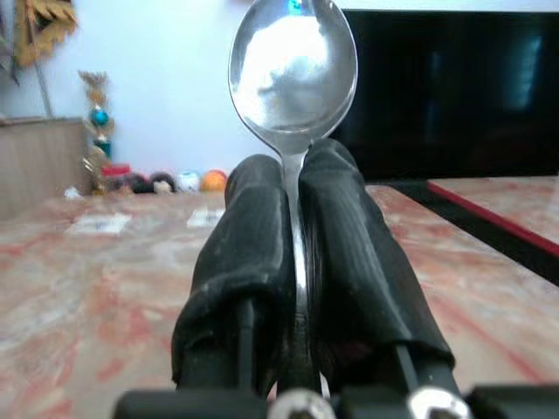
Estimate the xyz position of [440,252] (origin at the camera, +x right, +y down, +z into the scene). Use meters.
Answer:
(0.245, 0.072, 0.538)

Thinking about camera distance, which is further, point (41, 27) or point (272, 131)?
point (41, 27)

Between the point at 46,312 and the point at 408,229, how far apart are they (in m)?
0.546

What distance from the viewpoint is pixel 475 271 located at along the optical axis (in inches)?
18.85

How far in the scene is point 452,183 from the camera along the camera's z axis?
1.075m

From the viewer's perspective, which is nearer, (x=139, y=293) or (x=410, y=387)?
(x=410, y=387)

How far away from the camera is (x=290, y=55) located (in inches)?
4.26

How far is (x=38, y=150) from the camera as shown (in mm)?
897

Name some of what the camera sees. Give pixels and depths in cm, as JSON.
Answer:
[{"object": "spoon", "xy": [293, 65], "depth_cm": 10.8}]

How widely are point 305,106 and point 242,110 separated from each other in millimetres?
19

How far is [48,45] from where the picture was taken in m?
1.073

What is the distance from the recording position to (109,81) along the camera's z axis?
3.710 ft

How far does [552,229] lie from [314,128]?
2.477 feet

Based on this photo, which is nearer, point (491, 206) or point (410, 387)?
point (410, 387)

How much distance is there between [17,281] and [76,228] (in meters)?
0.211

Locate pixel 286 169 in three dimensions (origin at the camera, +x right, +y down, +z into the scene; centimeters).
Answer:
(0.2, -1.0, 9.6)

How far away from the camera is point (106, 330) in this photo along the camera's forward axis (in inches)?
13.94

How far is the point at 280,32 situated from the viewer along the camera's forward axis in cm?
10.8
